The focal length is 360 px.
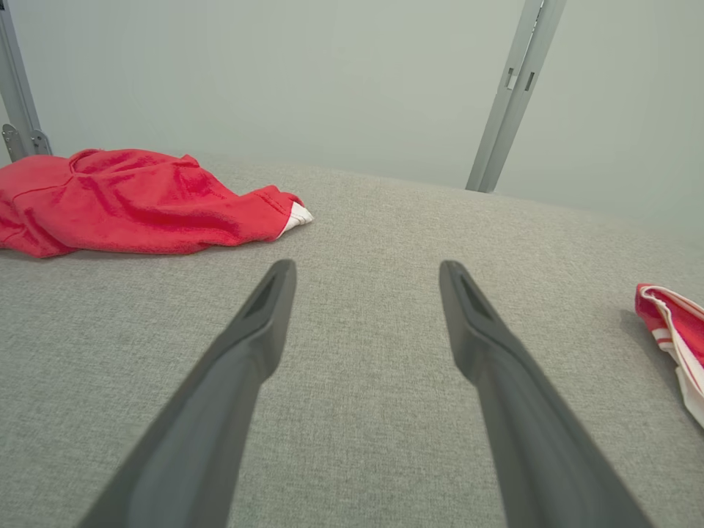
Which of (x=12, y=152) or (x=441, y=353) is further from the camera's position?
(x=12, y=152)

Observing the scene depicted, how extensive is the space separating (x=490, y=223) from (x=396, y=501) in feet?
0.986

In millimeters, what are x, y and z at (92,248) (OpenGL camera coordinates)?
(-190, 11, -260)

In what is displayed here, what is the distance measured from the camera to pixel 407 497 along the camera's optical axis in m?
0.173

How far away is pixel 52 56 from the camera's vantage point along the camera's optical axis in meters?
0.680

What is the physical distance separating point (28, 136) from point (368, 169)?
75.5cm

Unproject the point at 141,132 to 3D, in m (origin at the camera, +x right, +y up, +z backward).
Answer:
(-0.462, 0.290, -0.768)

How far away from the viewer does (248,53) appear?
66.8 cm

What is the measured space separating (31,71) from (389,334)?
93.7 centimetres

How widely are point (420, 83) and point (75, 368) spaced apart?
705mm

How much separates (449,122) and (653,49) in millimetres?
400

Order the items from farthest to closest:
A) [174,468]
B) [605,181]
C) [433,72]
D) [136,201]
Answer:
[605,181] → [433,72] → [136,201] → [174,468]

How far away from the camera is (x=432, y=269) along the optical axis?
0.985 feet

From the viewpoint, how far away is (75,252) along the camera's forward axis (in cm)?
27.0

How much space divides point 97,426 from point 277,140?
2.251ft

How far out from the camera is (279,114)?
2.409 ft

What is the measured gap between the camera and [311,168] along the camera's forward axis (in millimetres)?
467

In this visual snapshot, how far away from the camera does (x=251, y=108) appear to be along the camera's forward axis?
72.9 cm

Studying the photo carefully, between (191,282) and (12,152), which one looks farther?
(12,152)

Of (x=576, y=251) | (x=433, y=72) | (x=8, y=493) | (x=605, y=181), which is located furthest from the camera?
(x=605, y=181)

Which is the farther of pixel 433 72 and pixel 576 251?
pixel 433 72

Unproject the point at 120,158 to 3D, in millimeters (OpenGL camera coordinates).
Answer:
(-209, 96, -318)

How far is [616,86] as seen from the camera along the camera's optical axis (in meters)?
0.674
